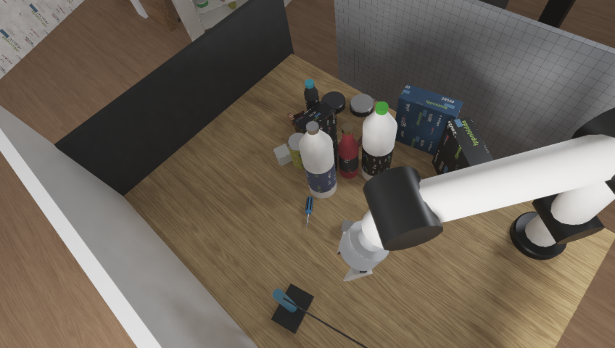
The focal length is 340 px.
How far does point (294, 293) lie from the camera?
0.908 meters

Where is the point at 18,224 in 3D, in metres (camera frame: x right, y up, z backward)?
(-1.615, -0.282, -1.889)

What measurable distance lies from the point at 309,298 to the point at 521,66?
0.966m

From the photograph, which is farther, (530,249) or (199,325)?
(530,249)

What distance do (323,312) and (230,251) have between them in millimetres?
322

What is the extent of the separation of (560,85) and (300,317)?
1.026 m

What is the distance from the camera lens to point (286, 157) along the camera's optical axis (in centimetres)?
110.2

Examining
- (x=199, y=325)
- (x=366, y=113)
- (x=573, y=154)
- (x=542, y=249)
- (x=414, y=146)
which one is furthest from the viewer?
(x=366, y=113)

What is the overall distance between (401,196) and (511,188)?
16.0 cm

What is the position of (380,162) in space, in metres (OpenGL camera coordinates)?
(0.205, 0.034, -0.949)

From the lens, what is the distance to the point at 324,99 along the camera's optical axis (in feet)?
3.946

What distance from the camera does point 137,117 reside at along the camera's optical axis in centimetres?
102.2

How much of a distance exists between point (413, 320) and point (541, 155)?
0.537 m

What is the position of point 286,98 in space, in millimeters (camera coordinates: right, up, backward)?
(-81, 283, -1273)

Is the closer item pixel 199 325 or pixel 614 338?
pixel 199 325

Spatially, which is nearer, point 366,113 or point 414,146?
point 414,146

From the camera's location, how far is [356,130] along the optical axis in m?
1.164

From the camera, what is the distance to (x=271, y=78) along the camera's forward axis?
1335mm

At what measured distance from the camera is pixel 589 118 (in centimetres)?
103.7

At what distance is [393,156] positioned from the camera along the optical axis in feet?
3.595

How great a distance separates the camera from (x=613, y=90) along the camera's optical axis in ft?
3.072

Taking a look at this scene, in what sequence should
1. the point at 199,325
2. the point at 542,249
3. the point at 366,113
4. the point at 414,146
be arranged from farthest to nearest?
the point at 366,113 → the point at 414,146 → the point at 542,249 → the point at 199,325

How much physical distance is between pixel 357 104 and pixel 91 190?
832 millimetres
